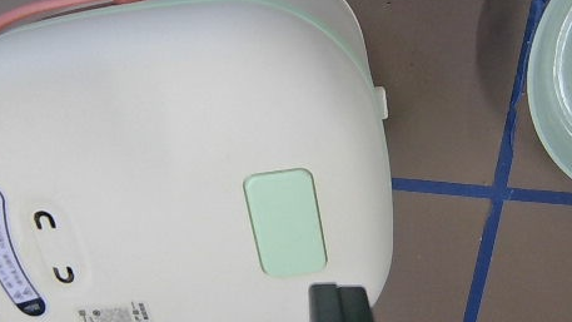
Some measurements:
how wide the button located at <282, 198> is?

0.025 metres

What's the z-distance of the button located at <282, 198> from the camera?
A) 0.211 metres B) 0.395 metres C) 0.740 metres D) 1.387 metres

A

